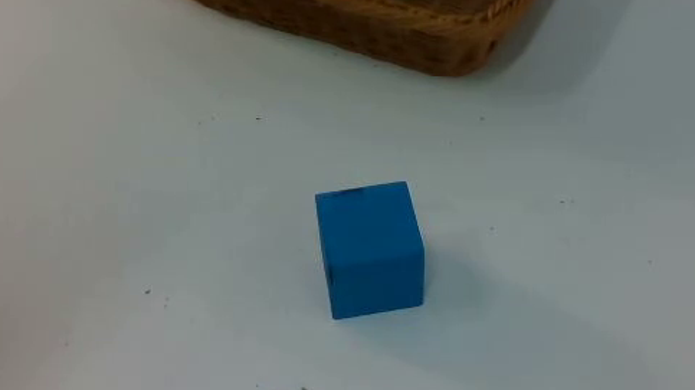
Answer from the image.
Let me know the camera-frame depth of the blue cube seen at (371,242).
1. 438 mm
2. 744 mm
1
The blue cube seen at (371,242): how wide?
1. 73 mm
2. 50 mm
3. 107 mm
2
